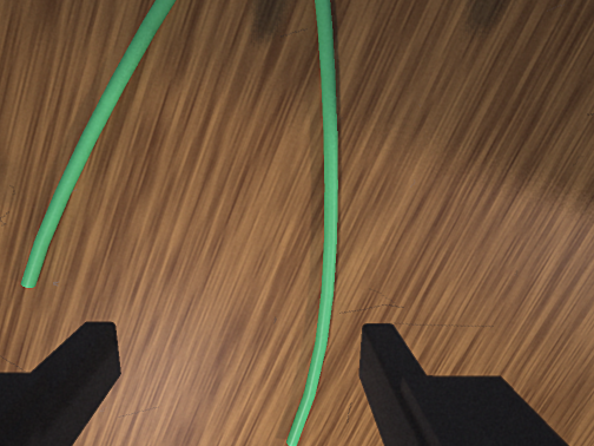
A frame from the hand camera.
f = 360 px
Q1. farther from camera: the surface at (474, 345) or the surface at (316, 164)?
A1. The surface at (474, 345)

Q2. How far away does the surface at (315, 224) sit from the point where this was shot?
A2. Approx. 7.6 inches

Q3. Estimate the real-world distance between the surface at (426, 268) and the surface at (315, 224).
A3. Approx. 2.6 inches

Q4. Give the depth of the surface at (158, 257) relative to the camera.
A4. Approx. 7.5 inches

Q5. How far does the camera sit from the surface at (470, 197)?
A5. Approx. 7.8 inches

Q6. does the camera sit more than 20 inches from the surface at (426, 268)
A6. No

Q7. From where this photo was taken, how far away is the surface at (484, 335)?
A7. Approx. 8.5 inches

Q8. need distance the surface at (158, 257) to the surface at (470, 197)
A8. Approx. 6.6 inches

